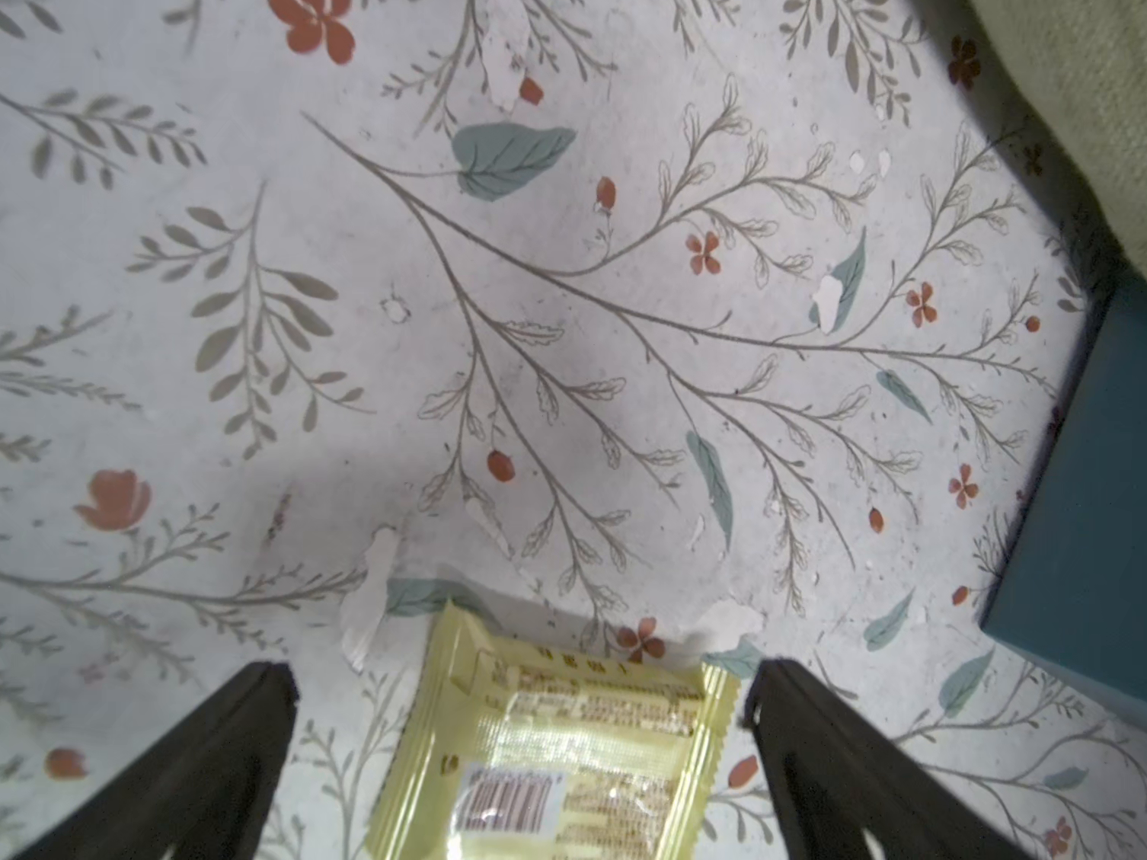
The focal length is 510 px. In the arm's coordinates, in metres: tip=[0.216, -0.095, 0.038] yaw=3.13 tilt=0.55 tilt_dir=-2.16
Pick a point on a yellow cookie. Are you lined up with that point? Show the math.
Yellow cookie: at (554, 755)
Going straight down, the gripper lands at: (497, 617)
Error right in the picture: about 0.009 m
Error up in the picture: about -0.024 m
Picture right, in the arm's axes = (cos(yaw), sin(yaw)) = (cos(3.13), sin(3.13)) = (-1.000, 0.012)
Picture up, in the arm's axes = (-sin(yaw), cos(yaw)) = (-0.012, -1.000)
Move = error right * picture right + error up * picture up = 0.009 * (-1.000, 0.012) + (-0.024) * (-0.012, -1.000) = (-0.009, 0.024) m
Target = tip + move = (0.216, -0.095) + (-0.009, 0.024) = (0.207, -0.071) m
Distance to move = sqrt((-0.009)^2 + 0.024^2) = 0.026 m
Lined up (within 0.02 m)? 0.026 >= 0.02, so no
